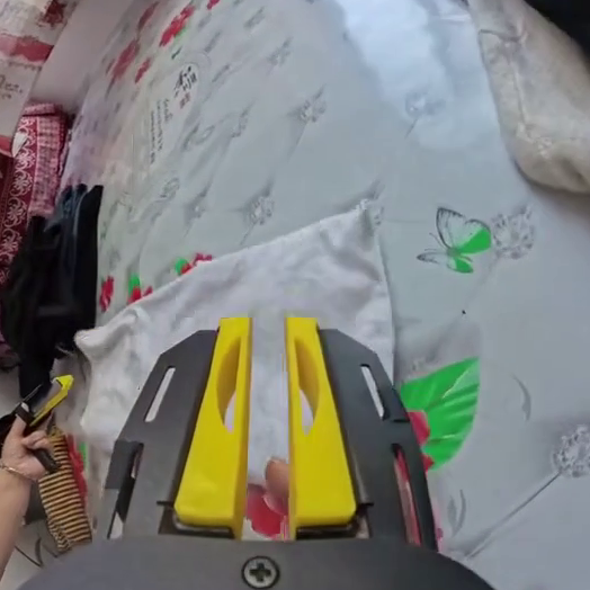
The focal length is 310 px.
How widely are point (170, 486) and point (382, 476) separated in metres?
0.048

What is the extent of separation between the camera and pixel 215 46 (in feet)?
1.650

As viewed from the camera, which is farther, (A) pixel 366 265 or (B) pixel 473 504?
(A) pixel 366 265

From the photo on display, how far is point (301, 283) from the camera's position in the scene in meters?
0.302

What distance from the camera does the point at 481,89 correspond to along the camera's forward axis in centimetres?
22.3

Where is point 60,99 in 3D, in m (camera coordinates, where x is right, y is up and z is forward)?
(-1.178, 1.081, 1.188)

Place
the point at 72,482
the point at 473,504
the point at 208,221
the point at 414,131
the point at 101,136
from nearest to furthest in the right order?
the point at 473,504 < the point at 414,131 < the point at 208,221 < the point at 72,482 < the point at 101,136

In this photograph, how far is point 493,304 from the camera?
0.204 m

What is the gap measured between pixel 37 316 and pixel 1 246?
2.676 feet

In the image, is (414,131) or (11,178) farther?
(11,178)

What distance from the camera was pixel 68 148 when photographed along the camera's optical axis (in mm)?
1234

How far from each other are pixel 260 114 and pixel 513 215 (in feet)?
1.082

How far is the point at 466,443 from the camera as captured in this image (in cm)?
19.4

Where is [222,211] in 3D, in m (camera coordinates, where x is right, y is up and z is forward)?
(-0.093, 0.112, 0.401)

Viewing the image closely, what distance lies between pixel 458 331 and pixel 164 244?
0.437m

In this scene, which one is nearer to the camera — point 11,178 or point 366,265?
point 366,265

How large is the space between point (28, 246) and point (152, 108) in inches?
16.64

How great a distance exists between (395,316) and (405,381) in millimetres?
51

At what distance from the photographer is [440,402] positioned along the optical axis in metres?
0.212

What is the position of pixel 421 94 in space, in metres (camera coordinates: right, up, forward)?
(0.124, 0.190, 0.258)

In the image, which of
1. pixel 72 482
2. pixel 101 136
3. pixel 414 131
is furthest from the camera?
pixel 101 136

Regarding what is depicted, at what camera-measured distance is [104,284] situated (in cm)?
63.7

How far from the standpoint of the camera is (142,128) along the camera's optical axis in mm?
644
